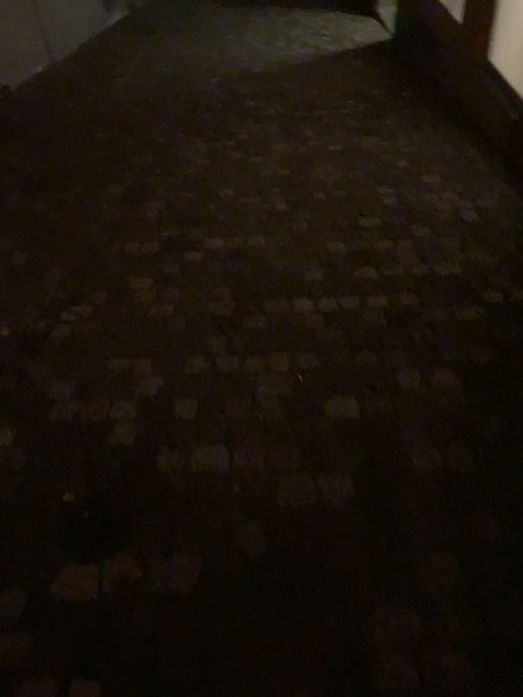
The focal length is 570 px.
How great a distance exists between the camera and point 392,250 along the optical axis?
2293 millimetres

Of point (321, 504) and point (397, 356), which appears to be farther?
point (397, 356)

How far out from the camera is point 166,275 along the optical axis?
90.4 inches

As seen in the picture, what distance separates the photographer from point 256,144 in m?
3.44

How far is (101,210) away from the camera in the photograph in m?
2.86

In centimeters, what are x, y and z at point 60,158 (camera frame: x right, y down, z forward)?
(-119, -109, 342)

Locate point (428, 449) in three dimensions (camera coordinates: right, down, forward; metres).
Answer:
(0.43, 0.28, 1.49)

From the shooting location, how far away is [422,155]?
313 centimetres

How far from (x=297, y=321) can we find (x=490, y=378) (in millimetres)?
649

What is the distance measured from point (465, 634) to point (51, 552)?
93 cm

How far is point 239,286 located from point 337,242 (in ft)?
1.61

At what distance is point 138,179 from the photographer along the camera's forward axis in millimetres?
3123

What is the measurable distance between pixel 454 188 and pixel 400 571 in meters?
2.08

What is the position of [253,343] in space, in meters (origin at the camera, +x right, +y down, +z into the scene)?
(-0.02, 0.01, 1.90)

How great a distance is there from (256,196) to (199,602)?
6.77ft

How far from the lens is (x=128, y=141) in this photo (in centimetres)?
361

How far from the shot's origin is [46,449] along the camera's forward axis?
1.60 m

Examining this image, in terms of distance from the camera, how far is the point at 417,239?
92.8 inches

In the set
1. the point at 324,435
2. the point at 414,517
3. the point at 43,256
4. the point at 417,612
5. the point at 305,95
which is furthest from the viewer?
the point at 305,95

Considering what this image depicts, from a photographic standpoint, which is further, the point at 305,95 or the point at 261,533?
the point at 305,95

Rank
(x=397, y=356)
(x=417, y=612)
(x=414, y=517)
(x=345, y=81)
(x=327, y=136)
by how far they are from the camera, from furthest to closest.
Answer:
(x=345, y=81) > (x=327, y=136) > (x=397, y=356) > (x=414, y=517) > (x=417, y=612)

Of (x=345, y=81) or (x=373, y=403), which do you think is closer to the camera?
(x=373, y=403)

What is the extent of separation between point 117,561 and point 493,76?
286 centimetres
